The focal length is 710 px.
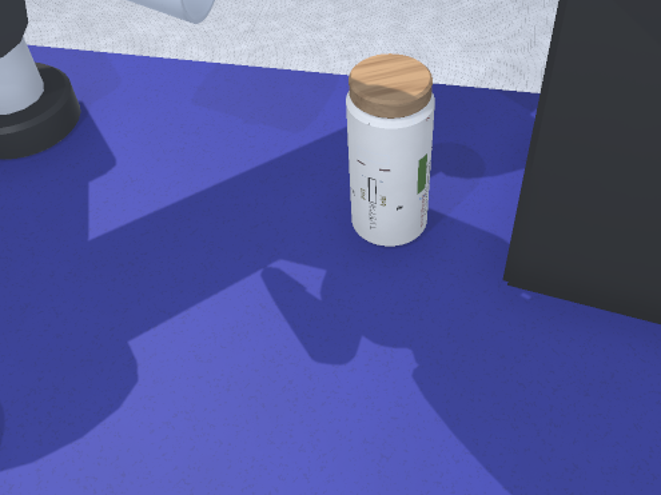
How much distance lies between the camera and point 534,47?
2.341 meters

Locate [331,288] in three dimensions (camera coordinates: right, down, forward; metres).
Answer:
(0.002, 0.031, 0.540)

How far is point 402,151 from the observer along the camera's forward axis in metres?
0.482

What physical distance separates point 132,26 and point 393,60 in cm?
225.9

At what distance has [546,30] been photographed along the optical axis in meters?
2.407

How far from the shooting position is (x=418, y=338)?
50.6 cm

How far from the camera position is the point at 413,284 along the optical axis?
0.538 metres

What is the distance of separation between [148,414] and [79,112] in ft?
1.088

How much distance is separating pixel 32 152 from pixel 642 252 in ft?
1.697

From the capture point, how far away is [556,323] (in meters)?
0.507

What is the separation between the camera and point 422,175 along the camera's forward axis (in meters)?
0.512

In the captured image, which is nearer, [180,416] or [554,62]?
[554,62]

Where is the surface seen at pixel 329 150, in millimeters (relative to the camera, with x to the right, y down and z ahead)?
(-1, -89, 643)

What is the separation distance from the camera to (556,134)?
41.3 centimetres

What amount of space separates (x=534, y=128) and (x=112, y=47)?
227.2 cm

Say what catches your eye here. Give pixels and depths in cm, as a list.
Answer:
- jar [390, 147]: 47.8 cm
